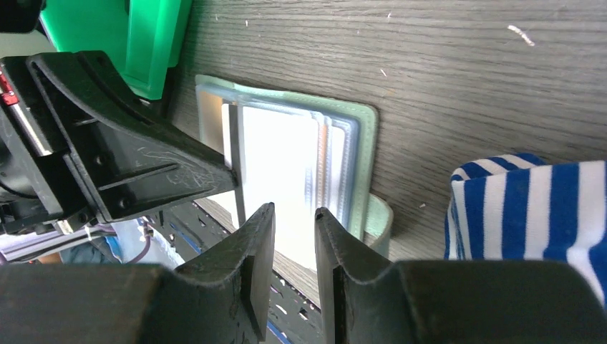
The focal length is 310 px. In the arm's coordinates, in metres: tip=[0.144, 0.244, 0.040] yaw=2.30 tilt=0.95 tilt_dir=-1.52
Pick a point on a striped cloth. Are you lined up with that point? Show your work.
Striped cloth: at (530, 208)
Spot straight below the gripper: (329, 198)
Error right in the image ≈ 0.089 m
Error up in the image ≈ 0.033 m, ignoring height (the point only appears below the landing spot because of the viewpoint)
Image right, in the arm's axes = (cos(yaw), sin(yaw)) = (cos(2.30), sin(2.30)) = (-0.666, 0.746)
Image up, in the arm's axes = (-sin(yaw), cos(yaw)) = (-0.746, -0.666)
Move = error right * image right + error up * image up = 0.089 * (-0.666, 0.746) + 0.033 * (-0.746, -0.666) = (-0.084, 0.044) m
New position = tip + move = (0.144, 0.244) + (-0.084, 0.044) = (0.060, 0.288) m
Length of the move = sqrt((-0.084)^2 + 0.044^2) = 0.095 m
Lined up (within 0.02 m)? 0.095 >= 0.02, so no
